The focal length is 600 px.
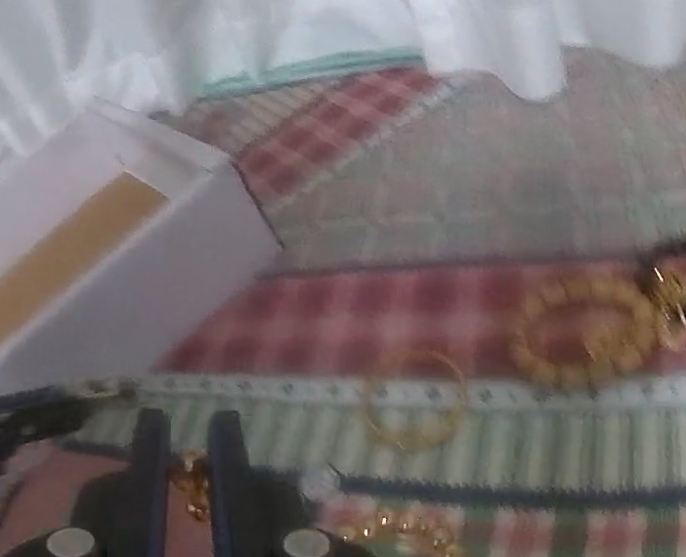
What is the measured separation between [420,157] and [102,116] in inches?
13.39

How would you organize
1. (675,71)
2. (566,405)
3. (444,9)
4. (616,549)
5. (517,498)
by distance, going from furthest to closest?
(444,9) > (675,71) > (566,405) > (517,498) > (616,549)

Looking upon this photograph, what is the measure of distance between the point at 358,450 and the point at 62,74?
67.7 centimetres

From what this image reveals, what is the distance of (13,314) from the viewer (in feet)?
1.863

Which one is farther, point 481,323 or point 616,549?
point 481,323

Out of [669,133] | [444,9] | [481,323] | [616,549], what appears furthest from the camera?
[444,9]

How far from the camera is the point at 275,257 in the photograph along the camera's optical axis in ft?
1.609

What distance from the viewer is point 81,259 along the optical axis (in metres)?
0.589

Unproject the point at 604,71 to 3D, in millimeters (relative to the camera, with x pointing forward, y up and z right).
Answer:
(506, 185, 257)

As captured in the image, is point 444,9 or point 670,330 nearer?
point 670,330

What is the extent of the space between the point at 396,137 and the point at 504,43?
13.6 cm

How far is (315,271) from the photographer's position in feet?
1.534

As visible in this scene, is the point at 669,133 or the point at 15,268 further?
the point at 15,268

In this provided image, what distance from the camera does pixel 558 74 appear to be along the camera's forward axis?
49.5 cm

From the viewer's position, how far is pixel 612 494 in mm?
281

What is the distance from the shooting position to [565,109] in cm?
49.4

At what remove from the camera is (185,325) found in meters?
0.459

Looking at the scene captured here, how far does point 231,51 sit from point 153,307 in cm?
41.0

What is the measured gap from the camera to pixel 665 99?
1.493 ft

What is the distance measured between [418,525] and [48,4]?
0.720m

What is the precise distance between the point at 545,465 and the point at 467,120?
0.327 metres

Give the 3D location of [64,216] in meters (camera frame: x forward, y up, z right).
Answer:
(0.655, 0.074, -0.327)

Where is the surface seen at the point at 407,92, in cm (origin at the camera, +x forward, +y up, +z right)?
(59.3, 18.6, 7.2)
